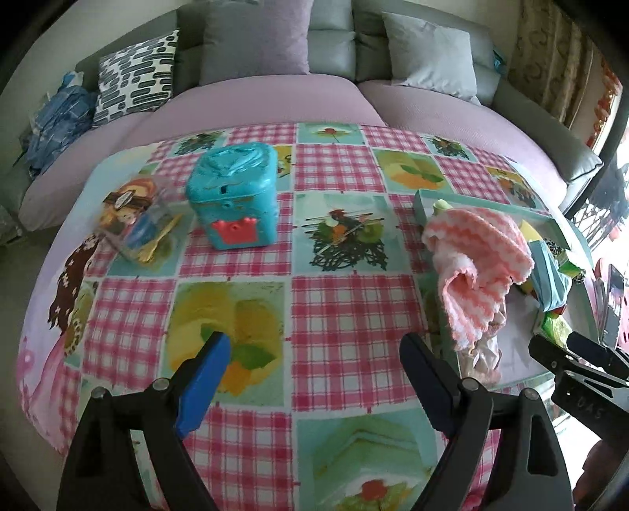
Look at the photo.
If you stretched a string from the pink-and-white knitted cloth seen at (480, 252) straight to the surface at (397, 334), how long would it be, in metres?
0.109 m
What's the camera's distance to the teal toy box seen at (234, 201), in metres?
0.183 m
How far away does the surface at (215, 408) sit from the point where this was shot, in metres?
0.164 m
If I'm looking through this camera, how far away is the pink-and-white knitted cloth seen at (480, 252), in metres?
0.182 m
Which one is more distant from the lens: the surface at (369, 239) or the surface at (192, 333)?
The surface at (369, 239)
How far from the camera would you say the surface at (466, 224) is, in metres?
0.186 m
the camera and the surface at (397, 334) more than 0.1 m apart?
Yes
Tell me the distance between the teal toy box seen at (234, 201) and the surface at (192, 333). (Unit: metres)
0.124 m
